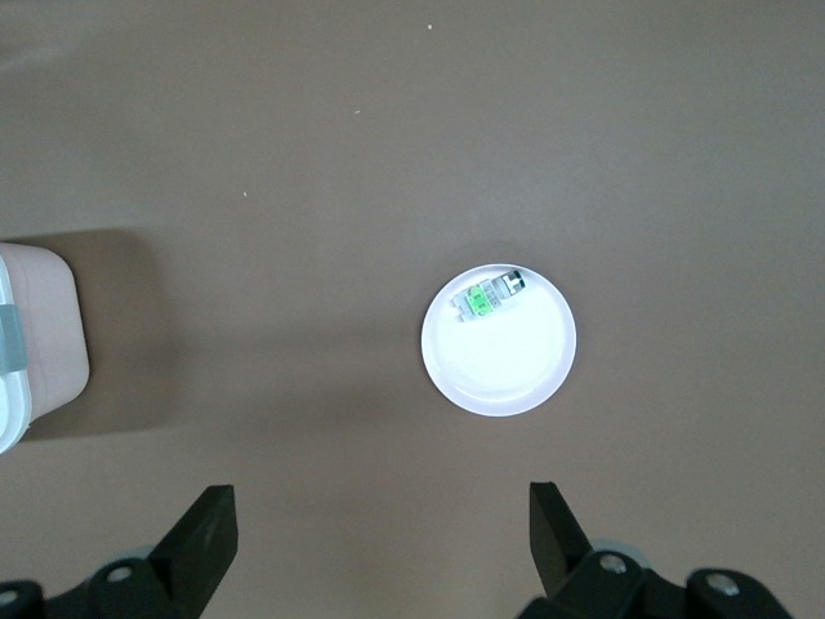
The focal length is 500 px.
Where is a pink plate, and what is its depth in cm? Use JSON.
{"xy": [503, 368], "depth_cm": 61.4}
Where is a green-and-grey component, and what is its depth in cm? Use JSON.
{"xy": [487, 297], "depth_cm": 57.8}
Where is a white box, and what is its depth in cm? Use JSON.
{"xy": [34, 335], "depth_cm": 52.5}
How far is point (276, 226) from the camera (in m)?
0.607
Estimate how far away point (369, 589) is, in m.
0.656
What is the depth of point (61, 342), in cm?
57.6
